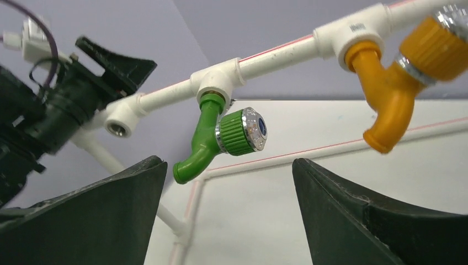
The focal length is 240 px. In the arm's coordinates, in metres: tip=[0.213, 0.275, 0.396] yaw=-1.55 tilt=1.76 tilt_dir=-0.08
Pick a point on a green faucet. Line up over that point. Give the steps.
Green faucet: pixel (234, 136)
Spot straight below the gripper: below the picture
Offset right in the picture ≈ -0.002 m
Offset up in the picture ≈ 0.042 m
Picture right, in the arm's axes = (cos(yaw), sin(yaw)) = (cos(-1.55), sin(-1.55)) = (0.021, -1.000)
Picture up, in the arm's axes = (-sin(yaw), cos(yaw)) = (1.000, 0.021)
Move = offset right × picture right + offset up × picture up = -0.002 × (0.021, -1.000) + 0.042 × (1.000, 0.021) = (0.042, 0.003) m
New position = tip + move = (0.213, 0.275) + (0.042, 0.003) = (0.255, 0.278) m
Length of the move = √(0.042² + 0.003²) = 0.042 m
Lined up before moving (within 0.02 m)? 0.042 ≥ 0.02, so no
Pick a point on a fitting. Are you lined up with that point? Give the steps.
Fitting: pixel (124, 111)
Spot straight below the gripper: below the picture
Offset right in the picture ≈ -0.159 m
Offset up in the picture ≈ 0.162 m
Picture right, in the arm's axes = (cos(yaw), sin(yaw)) = (cos(-1.55), sin(-1.55)) = (0.021, -1.000)
Picture up, in the arm's axes = (-sin(yaw), cos(yaw)) = (1.000, 0.021)
Move = offset right × picture right + offset up × picture up = -0.159 × (0.021, -1.000) + 0.162 × (1.000, 0.021) = (0.159, 0.162) m
New position = tip + move = (0.213, 0.275) + (0.159, 0.162) = (0.372, 0.437) m
Length of the move = √(0.159² + 0.162²) = 0.227 m
Lined up (within 0.02 m)? 0.227 ≥ 0.02, so no
